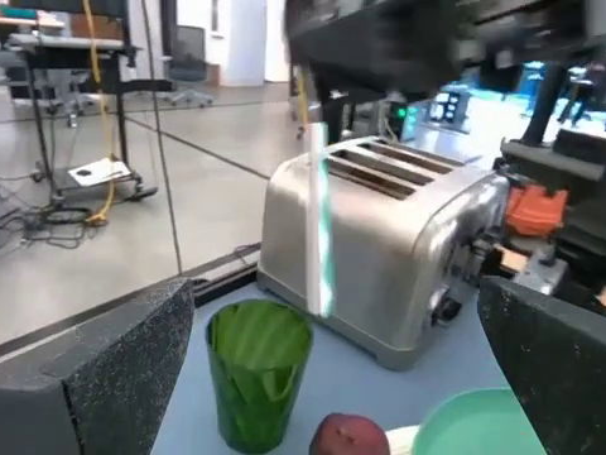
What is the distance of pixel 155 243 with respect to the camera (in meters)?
2.526

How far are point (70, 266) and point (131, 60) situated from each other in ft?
4.680

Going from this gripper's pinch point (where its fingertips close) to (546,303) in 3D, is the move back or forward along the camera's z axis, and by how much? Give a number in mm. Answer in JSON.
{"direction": "back", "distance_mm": 24}

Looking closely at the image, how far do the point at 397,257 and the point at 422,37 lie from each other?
10.74 inches

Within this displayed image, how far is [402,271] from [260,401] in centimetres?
20.2

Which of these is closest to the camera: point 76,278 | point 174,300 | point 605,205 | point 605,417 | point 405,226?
point 605,417

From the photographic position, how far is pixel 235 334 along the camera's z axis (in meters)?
0.370

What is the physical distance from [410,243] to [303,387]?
19.6 centimetres

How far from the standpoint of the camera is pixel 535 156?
952mm

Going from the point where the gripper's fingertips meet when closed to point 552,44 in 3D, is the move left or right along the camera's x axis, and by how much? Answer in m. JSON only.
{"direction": "right", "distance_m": 0.104}

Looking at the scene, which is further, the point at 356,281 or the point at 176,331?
the point at 356,281

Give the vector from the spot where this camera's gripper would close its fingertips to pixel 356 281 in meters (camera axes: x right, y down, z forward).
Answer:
(0.053, 0.043, 0.372)

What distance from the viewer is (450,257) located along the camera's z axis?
0.466 meters

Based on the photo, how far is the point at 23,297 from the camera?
6.268ft

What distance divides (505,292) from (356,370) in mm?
414

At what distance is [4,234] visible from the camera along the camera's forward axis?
7.879 feet

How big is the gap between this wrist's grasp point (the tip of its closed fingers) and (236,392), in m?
0.247

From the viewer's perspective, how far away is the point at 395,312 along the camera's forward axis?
0.461 meters

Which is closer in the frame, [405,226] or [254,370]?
[254,370]

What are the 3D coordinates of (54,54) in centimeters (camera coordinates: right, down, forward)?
(-157.4, -109.4, 257.6)

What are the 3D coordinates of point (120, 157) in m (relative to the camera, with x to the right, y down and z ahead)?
(-1.559, -0.598, 3.485)

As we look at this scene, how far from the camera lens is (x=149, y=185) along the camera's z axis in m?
3.303

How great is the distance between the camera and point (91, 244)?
2.417m

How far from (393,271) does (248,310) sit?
0.167m

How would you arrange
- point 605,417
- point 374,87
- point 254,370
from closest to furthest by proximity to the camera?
point 605,417
point 374,87
point 254,370

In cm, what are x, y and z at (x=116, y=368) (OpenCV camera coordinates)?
(-3.3, 2.5, 7.1)

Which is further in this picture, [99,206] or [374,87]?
[99,206]
